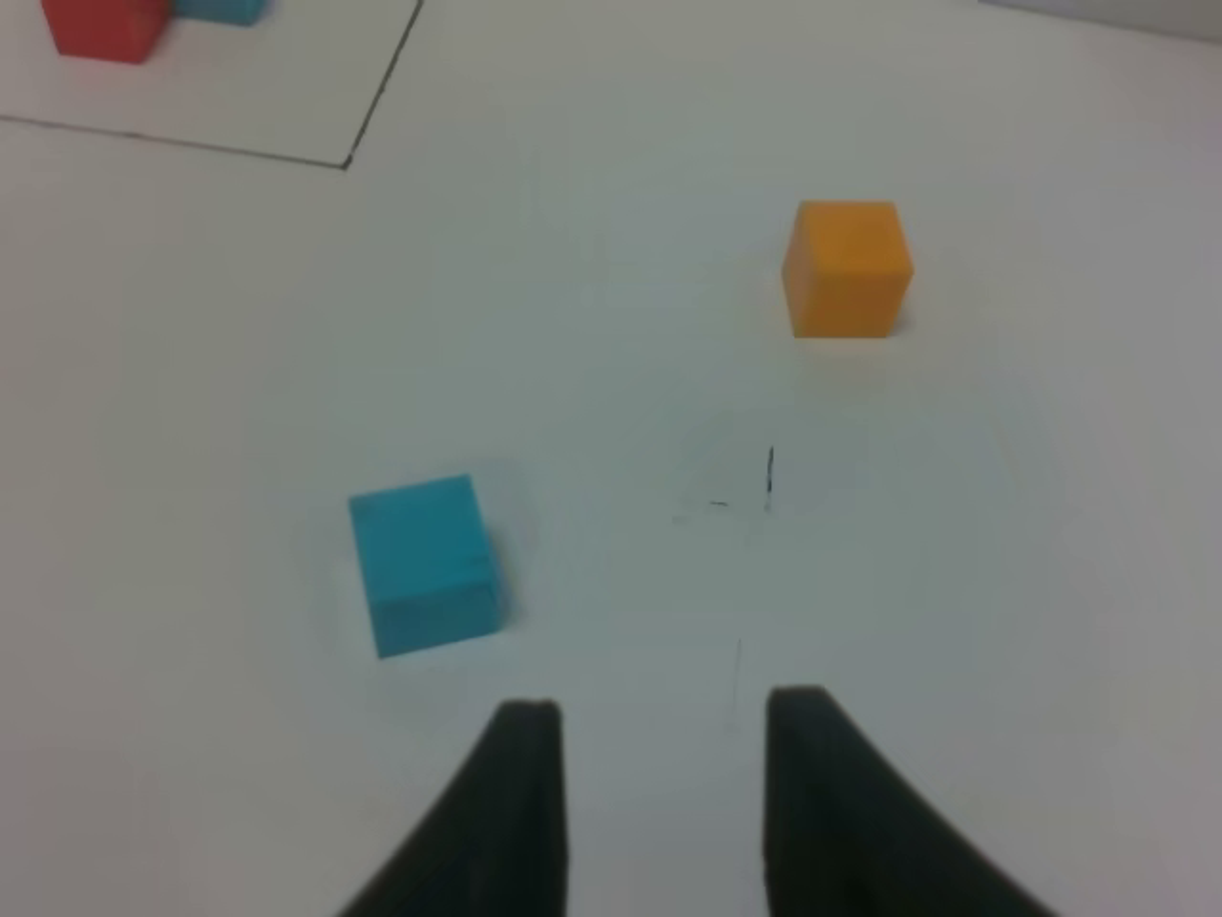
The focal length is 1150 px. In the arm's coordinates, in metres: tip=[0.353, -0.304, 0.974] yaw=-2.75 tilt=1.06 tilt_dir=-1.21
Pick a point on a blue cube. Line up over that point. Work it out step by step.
Blue cube: at (424, 562)
Where the gripper would land: below the image
Offset right in the image: about -0.052 m
Offset up in the image: about 0.149 m
Image right, in the arm's axes = (cos(yaw), sin(yaw)) = (cos(-2.75), sin(-2.75)) = (-0.924, -0.382)
Image up, in the arm's axes = (-sin(yaw), cos(yaw)) = (0.382, -0.924)
Move = offset right * image right + offset up * image up = -0.052 * (-0.924, -0.382) + 0.149 * (0.382, -0.924) = (0.105, -0.118) m
New position = tip + move = (0.353, -0.304) + (0.105, -0.118) = (0.458, -0.422) m
Distance to move = sqrt(0.105^2 + (-0.118)^2) = 0.158 m
Already lined up (within 0.02 m)? 0.158 >= 0.02, so no
